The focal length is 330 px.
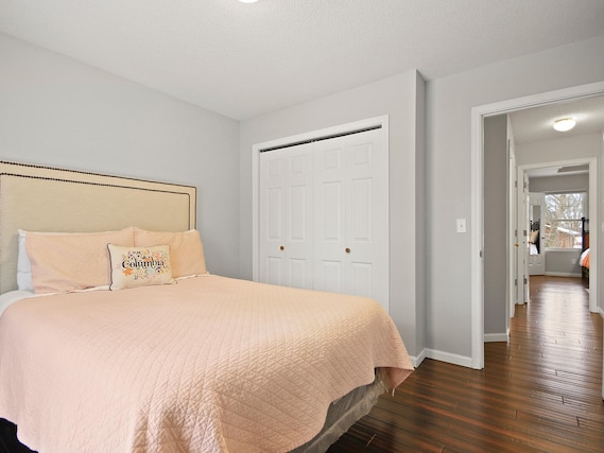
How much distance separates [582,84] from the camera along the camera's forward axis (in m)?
2.30

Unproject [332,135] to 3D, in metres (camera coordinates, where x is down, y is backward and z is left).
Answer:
(-0.88, -3.18, -0.29)

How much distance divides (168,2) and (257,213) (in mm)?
2205

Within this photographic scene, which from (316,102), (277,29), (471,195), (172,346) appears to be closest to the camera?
(172,346)

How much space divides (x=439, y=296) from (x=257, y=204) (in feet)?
6.85

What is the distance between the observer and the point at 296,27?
2.11 metres

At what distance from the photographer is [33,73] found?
2261 mm

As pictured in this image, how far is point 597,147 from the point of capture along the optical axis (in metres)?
4.51

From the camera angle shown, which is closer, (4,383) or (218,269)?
(4,383)

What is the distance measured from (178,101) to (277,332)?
2764 mm

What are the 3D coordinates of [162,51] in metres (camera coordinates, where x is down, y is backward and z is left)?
(-1.27, -2.36, 1.01)

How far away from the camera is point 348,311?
5.48 ft

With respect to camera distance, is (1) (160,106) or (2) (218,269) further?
(2) (218,269)

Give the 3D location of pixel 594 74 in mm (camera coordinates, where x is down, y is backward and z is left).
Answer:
(-1019, -2273, -1963)

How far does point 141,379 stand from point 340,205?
2418mm

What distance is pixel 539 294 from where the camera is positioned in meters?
5.72

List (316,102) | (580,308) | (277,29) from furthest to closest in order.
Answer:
1. (580,308)
2. (316,102)
3. (277,29)

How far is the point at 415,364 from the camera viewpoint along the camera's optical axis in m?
2.65

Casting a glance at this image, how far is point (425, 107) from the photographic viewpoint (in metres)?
2.90

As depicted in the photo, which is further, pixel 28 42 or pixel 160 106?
pixel 160 106

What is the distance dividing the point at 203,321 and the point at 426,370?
194 centimetres

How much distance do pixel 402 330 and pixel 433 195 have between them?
1.16m

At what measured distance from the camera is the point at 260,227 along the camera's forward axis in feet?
12.2
